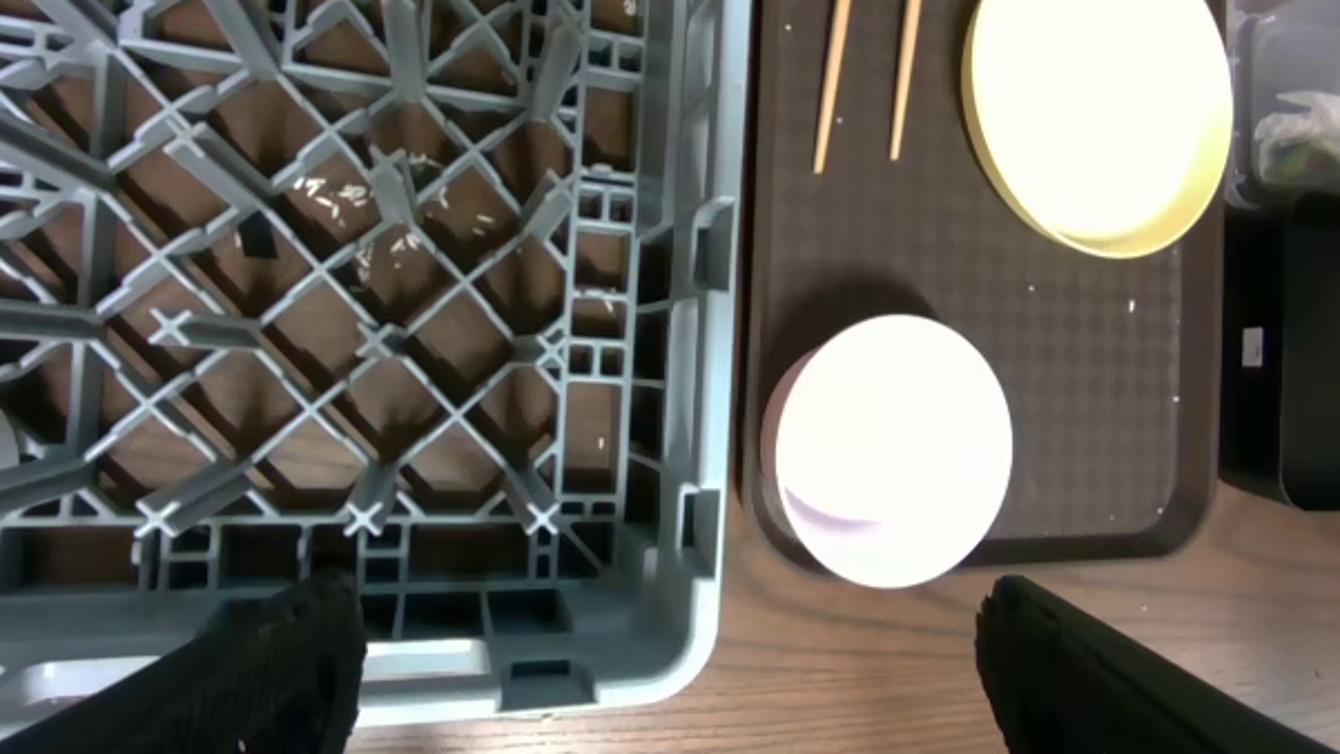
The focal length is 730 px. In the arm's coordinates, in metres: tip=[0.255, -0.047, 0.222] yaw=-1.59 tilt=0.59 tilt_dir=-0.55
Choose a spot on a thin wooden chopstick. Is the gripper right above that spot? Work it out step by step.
Thin wooden chopstick: at (830, 108)
Spot straight below the gripper: (505, 454)
Gap right in the picture ≈ 0.155 m
Gap up in the picture ≈ 0.167 m
Picture right, in the arm's axes = (cos(yaw), sin(yaw)) = (cos(-1.59), sin(-1.59)) = (-0.019, -1.000)
Picture up, in the arm's axes = (-sin(yaw), cos(yaw)) = (1.000, -0.019)
Move = gap right × picture right + gap up × picture up = 0.155 × (-0.019, -1.000) + 0.167 × (1.000, -0.019) = (0.164, -0.158) m
Target = tip + move = (0.255, -0.047) + (0.164, -0.158) = (0.419, -0.205) m
Length of the move = √(0.164² + (-0.158)²) = 0.228 m
Lined up (within 0.02 m)? 0.228 ≥ 0.02, so no
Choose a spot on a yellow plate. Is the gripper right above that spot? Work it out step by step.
Yellow plate: at (1098, 88)
Spot straight below the gripper: (505, 454)
Gap right in the picture ≈ 0.327 m
Gap up in the picture ≈ 0.201 m
Picture right, in the arm's axes = (cos(yaw), sin(yaw)) = (cos(-1.59), sin(-1.59)) = (-0.019, -1.000)
Picture up, in the arm's axes = (-sin(yaw), cos(yaw)) = (1.000, -0.019)
Move = gap right × picture right + gap up × picture up = 0.327 × (-0.019, -1.000) + 0.201 × (1.000, -0.019) = (0.195, -0.331) m
Target = tip + move = (0.255, -0.047) + (0.195, -0.331) = (0.450, -0.378) m
Length of the move = √(0.195² + (-0.331)²) = 0.384 m
Lined up (within 0.02 m)? 0.384 ≥ 0.02, so no
